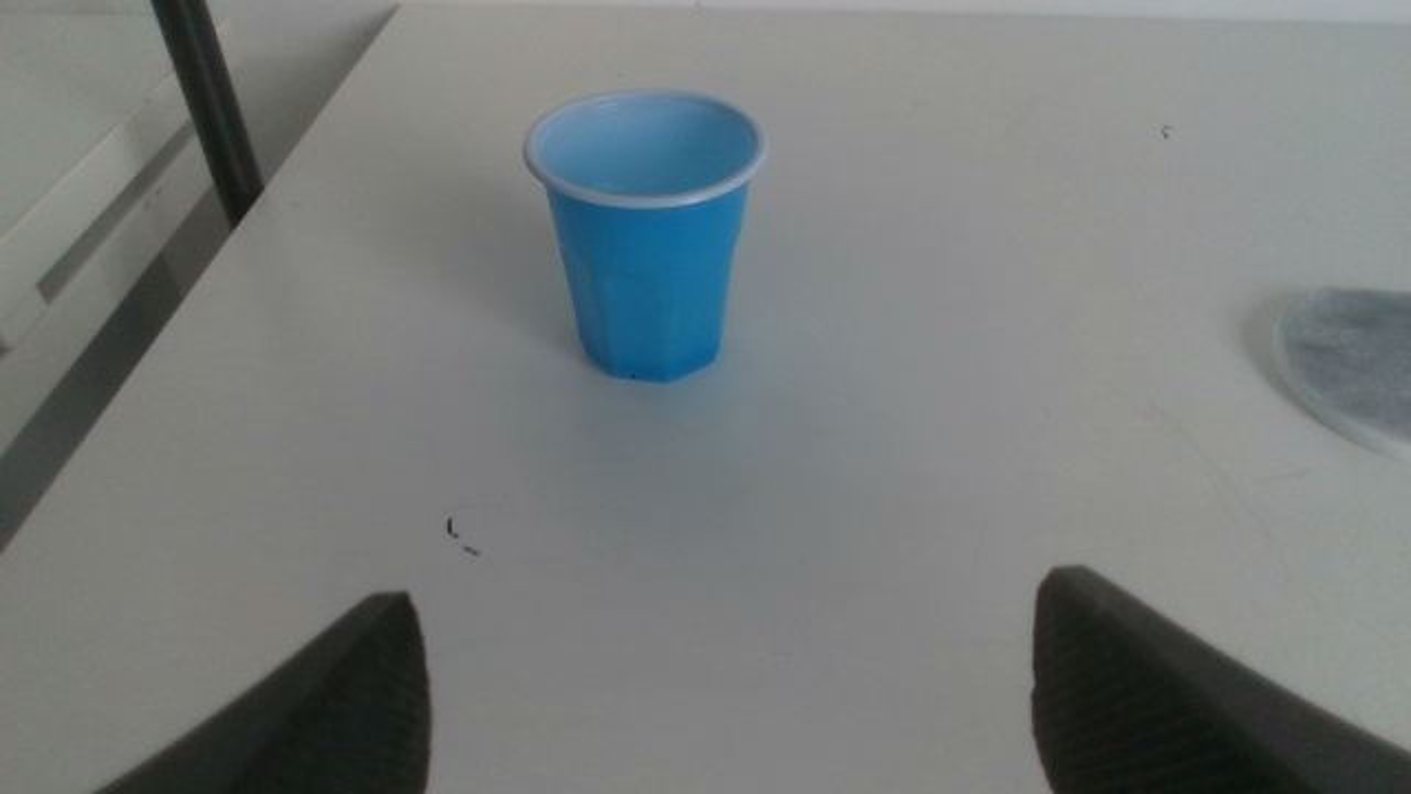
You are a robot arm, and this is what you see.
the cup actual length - 0.095 m
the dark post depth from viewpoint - 0.407 m
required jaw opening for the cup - 0.060 m
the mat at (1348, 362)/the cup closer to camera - the cup
